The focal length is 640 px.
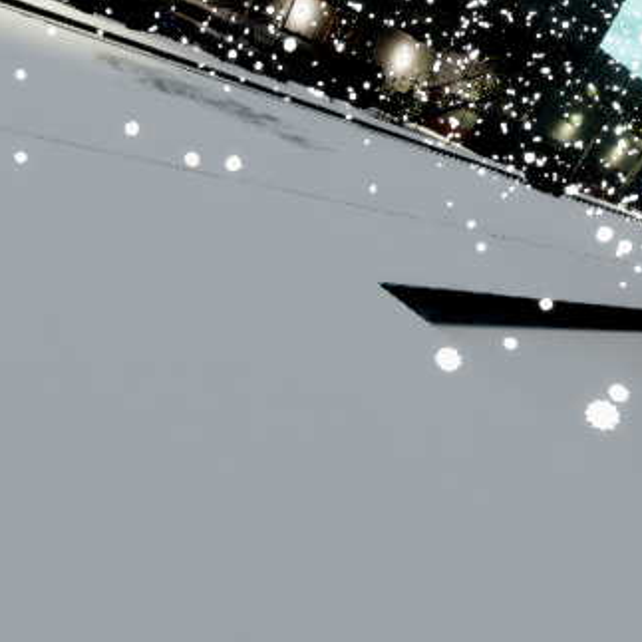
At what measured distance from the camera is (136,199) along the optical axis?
18.4 ft

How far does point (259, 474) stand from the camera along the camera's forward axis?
3005 millimetres

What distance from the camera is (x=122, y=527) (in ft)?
7.72

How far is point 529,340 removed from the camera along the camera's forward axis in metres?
8.91

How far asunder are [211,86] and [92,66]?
5567 millimetres

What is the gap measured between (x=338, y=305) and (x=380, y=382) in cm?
118

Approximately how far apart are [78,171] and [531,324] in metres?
6.82

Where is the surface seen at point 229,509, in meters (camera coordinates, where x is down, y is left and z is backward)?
(0.79, 0.39, -2.70)

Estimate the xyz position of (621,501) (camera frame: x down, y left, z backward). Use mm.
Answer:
(1173, -1947, -4524)

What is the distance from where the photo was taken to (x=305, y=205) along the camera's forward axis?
8214 mm

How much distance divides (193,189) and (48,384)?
4.20 meters

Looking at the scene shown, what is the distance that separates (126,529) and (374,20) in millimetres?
39276

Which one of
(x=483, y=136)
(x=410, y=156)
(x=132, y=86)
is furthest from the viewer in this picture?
(x=483, y=136)

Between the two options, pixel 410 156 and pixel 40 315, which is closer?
pixel 40 315

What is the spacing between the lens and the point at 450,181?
67.8ft

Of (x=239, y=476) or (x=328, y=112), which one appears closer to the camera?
(x=239, y=476)

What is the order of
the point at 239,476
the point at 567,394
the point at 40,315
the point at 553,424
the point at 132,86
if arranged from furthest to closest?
1. the point at 132,86
2. the point at 567,394
3. the point at 553,424
4. the point at 40,315
5. the point at 239,476

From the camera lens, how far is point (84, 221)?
4664mm

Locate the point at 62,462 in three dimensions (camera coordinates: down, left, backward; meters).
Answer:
(0.56, 1.04, -2.49)

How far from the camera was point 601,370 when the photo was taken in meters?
9.10

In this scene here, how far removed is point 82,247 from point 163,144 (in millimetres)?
5338

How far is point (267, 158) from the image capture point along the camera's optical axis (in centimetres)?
1151

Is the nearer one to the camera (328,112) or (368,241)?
(368,241)
